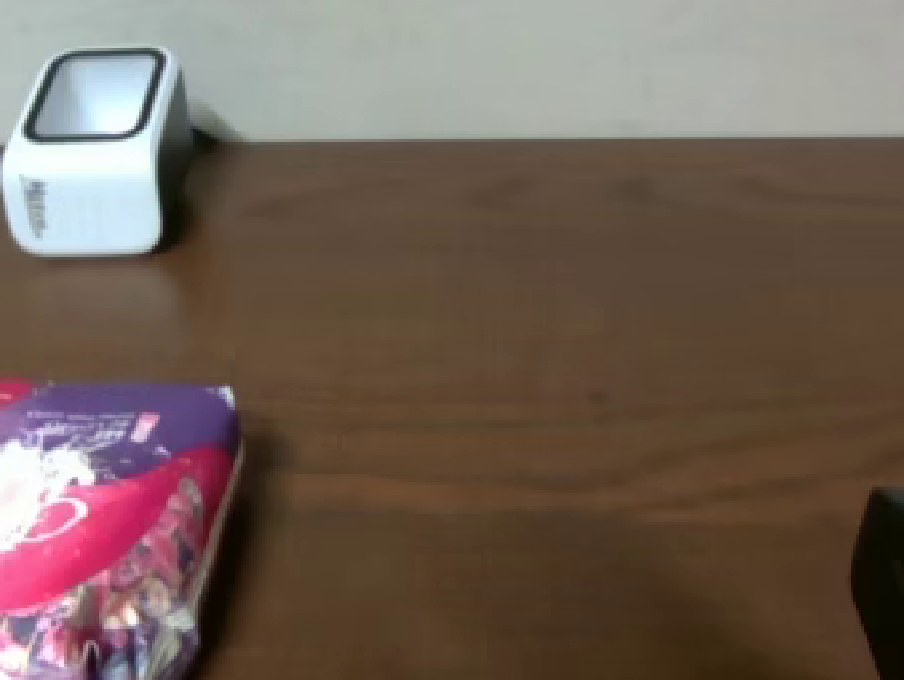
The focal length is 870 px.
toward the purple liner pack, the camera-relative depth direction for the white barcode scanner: closer
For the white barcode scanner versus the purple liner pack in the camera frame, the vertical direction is up.
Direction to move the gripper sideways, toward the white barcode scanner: left.
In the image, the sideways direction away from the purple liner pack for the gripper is right.
